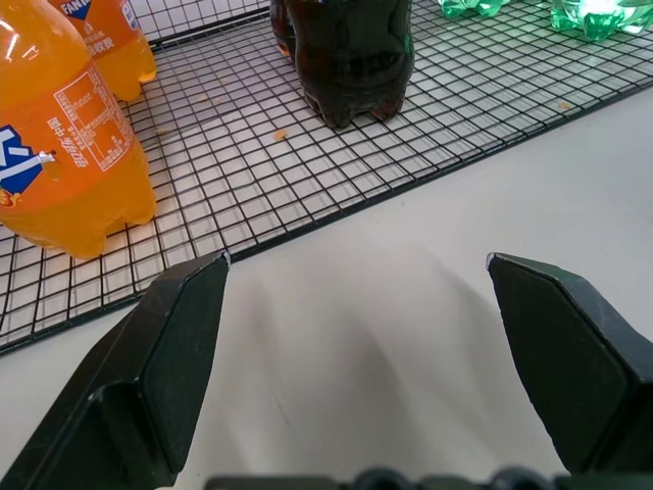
**At what distance from the camera does point 324,230 appear (cm)? Digits only.**
17.9

**Does point 609,442 lie beyond 10 cm of the camera? True or false?**
False

**Give me the range from the camera to point 112,205. I need it in cm. Digits only.**
16.4

**Point 256,132 is how far from the camera (cm)? Digits only.**
23.3

**How far does point 1,319 lie from the point of view of this shot (cm)? Digits only.**
16.2

**I'd like the distance from the camera to point 597,390. I need it in cm. Digits only.**
6.5

**I want to know how far point 423,443 is from the camera. I need it in cm. Digits only.**
11.4

